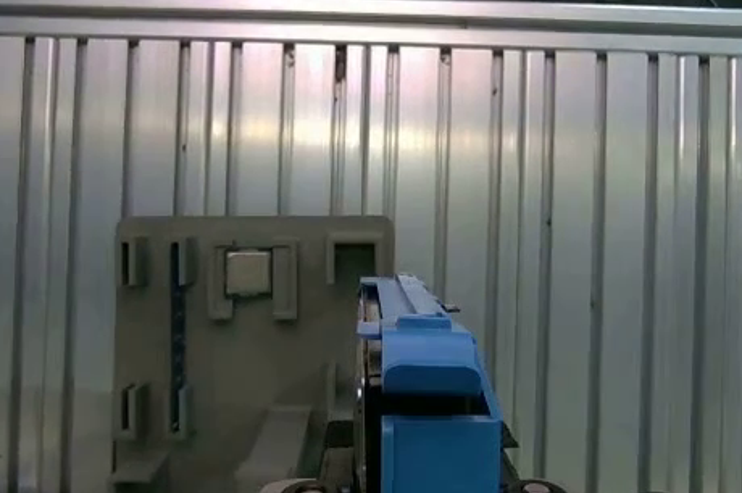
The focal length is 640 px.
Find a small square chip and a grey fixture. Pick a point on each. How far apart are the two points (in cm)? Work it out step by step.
Small square chip: pixel (245, 274), depth ≈ 46.8 cm
Grey fixture: pixel (254, 358), depth ≈ 47.6 cm
Gap in the image plane ≈ 6.3 cm
Depth gap = 47.6 − 46.8 = 0.8 cm
Distance = √(gap in the image plane² + depth gap²) = √(6.3² + 0.8²) = 6.4 cm
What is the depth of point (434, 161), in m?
0.489
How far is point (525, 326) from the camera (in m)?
0.486
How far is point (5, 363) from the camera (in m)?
0.484
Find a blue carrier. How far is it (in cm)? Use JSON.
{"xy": [421, 422], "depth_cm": 11.2}
